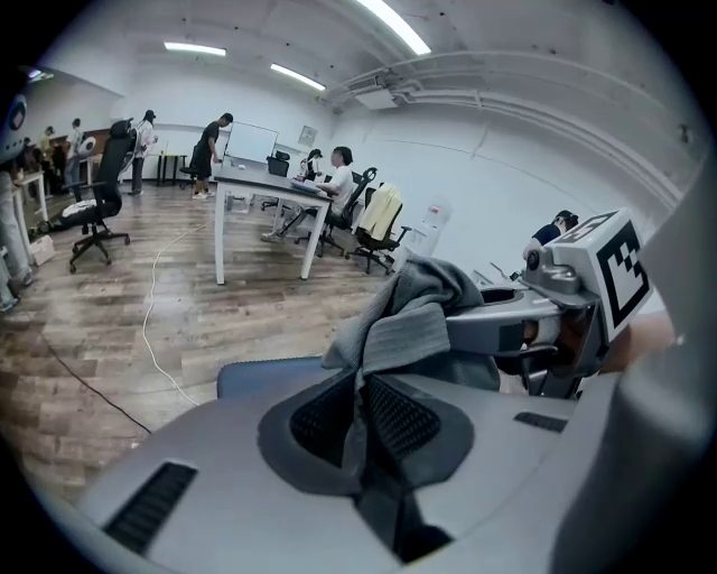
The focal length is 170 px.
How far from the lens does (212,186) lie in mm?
2957

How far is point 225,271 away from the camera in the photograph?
1.14m

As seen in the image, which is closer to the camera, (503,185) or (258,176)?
(258,176)

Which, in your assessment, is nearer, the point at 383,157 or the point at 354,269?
the point at 354,269

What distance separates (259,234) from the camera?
1.88 meters

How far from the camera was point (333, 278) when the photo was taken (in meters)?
1.71

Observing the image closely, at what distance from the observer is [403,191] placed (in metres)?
2.59

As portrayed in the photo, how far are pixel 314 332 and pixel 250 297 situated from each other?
0.51 meters

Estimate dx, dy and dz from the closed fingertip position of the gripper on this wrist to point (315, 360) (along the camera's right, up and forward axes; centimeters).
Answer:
(-12.9, -15.8, 34.1)

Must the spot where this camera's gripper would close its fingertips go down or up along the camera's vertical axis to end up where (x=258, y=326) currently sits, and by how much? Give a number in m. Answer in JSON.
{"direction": "down", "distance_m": 0.188}

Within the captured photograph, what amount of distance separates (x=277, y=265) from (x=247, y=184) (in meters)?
0.84

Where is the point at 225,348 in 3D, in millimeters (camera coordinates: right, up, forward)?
(-677, -317, 708)

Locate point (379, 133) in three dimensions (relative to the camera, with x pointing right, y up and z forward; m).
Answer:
(0.445, 3.181, 2.797)

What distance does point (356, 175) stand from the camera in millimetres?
2953

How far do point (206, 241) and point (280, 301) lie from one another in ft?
3.67

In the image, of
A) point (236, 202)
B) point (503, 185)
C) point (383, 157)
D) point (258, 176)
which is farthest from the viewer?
point (383, 157)

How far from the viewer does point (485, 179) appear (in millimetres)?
1685

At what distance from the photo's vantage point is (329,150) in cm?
401.3

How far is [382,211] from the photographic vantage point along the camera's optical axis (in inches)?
66.78

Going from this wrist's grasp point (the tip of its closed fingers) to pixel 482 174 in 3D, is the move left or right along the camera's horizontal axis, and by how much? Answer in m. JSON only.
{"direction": "right", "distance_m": 1.648}

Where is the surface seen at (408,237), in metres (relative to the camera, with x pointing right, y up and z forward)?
(0.732, 0.716, 2.340)

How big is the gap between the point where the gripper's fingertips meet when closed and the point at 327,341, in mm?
994

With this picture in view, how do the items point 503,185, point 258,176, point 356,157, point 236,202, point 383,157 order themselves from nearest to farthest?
1. point 258,176
2. point 503,185
3. point 236,202
4. point 383,157
5. point 356,157

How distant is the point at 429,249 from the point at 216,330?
8.255 ft

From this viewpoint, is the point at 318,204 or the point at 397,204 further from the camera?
the point at 397,204

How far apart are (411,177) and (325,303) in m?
2.52

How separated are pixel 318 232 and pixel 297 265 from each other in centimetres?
51.7
